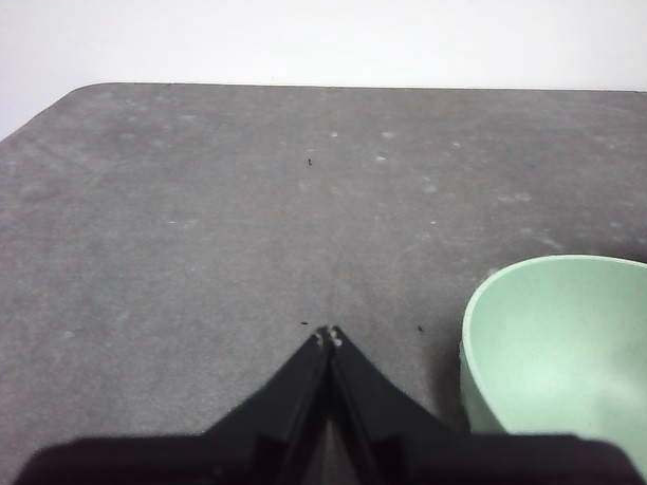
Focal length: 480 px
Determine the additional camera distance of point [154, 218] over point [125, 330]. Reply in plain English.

It's 4.4 in farther away.

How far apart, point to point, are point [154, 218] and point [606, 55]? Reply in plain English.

Roughly 28.0 in.

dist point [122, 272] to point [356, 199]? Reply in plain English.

Just about 8.3 in.

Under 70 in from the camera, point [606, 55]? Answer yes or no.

Yes.

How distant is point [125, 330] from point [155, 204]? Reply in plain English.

roughly 6.3 in

